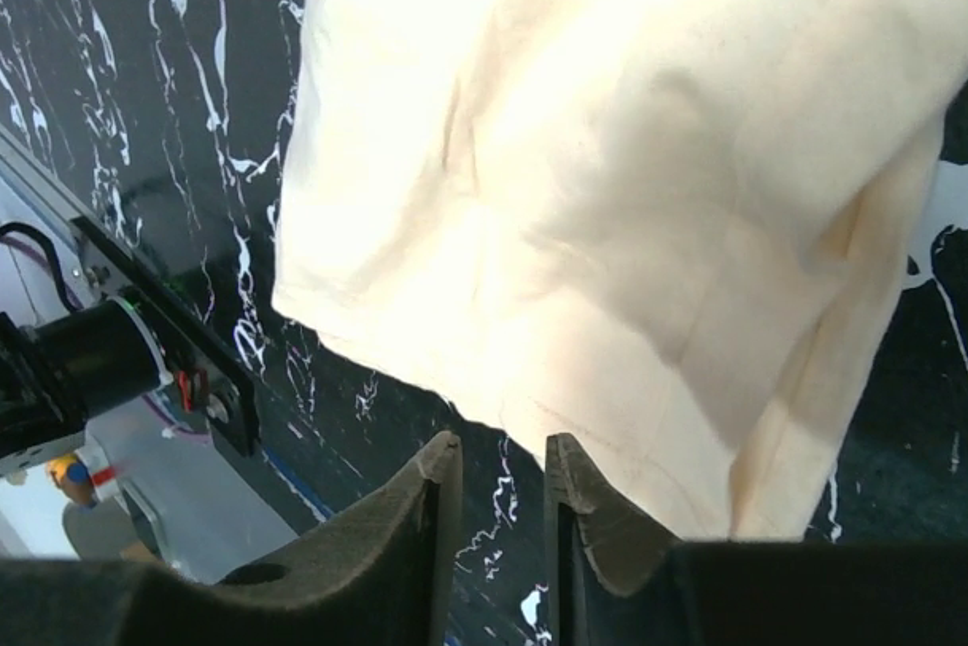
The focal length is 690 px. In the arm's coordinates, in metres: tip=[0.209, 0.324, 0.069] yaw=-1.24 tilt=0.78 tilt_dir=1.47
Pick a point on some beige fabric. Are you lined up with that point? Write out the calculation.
Beige fabric: pixel (611, 163)
Spot straight below the gripper: (624, 359)
Offset right in the image ≈ -0.002 m
Offset up in the image ≈ 0.053 m
Image right, in the arm's axes = (cos(yaw), sin(yaw)) = (cos(-1.24), sin(-1.24)) = (0.325, -0.946)
Image up, in the arm's axes = (-sin(yaw), cos(yaw)) = (0.946, 0.325)
Move = offset right * image right + offset up * image up = -0.002 * (0.325, -0.946) + 0.053 * (0.946, 0.325) = (0.049, 0.019) m
New position = tip + move = (0.209, 0.324) + (0.049, 0.019) = (0.258, 0.343) m
Distance to move = sqrt(0.049^2 + 0.019^2) = 0.053 m
Lined up (within 0.02 m)? 0.053 >= 0.02, so no
